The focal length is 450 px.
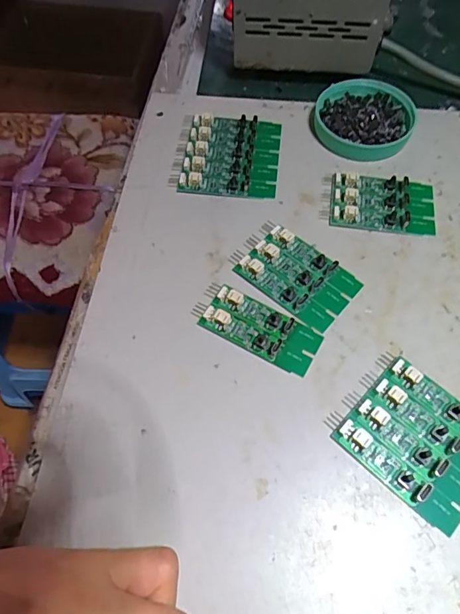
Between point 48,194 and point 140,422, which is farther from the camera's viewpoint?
point 48,194

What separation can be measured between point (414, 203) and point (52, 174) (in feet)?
1.613

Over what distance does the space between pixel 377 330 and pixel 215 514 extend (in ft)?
0.402

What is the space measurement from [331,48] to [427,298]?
188mm

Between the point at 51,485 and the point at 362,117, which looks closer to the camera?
the point at 51,485

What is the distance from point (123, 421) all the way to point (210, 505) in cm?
5.8

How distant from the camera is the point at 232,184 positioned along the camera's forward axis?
28.1 centimetres

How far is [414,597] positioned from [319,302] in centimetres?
13.9

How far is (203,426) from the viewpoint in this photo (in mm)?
216

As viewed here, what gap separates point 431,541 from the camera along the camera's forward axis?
19.0cm

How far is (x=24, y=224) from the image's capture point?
1.848 feet

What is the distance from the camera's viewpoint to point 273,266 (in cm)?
25.3

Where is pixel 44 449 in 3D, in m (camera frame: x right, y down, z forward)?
(-0.088, 0.068, 0.213)

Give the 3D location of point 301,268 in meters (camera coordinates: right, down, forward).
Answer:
(0.041, -0.022, 0.255)

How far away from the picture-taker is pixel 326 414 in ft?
0.711

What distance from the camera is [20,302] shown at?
57.6 cm

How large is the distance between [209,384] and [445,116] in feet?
0.842

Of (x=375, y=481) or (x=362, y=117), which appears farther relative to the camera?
(x=362, y=117)

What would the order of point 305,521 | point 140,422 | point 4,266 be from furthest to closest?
point 4,266 → point 140,422 → point 305,521

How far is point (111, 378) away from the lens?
0.752ft

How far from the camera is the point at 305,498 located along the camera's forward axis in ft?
0.657

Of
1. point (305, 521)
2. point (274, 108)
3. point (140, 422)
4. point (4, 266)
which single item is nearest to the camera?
point (305, 521)

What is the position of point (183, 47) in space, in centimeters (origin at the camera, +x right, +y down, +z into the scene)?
(-3.6, -20.5, 35.3)
